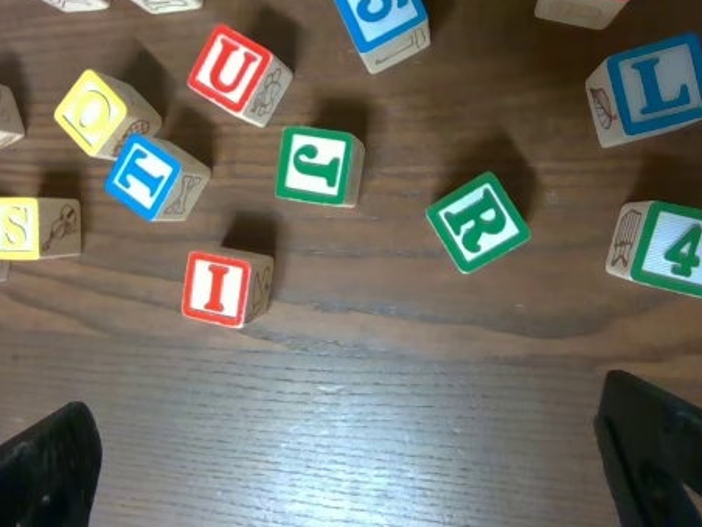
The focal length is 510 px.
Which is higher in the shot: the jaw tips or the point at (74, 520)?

The jaw tips are higher in the shot.

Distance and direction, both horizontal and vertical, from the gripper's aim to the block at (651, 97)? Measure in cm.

The offset is 11.4 cm right and 4.5 cm up.

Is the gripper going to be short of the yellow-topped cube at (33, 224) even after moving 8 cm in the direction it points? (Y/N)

Y

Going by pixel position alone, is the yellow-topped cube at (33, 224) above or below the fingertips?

In the image, the yellow-topped cube at (33, 224) is above the fingertips.

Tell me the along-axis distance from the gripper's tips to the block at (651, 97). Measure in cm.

Roughly 11.3 cm.

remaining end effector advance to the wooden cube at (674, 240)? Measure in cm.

About 9.2 cm along the axis.

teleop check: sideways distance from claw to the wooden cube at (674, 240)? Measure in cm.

Best guess: 12.2 cm right.

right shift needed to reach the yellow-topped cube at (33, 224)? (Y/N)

N

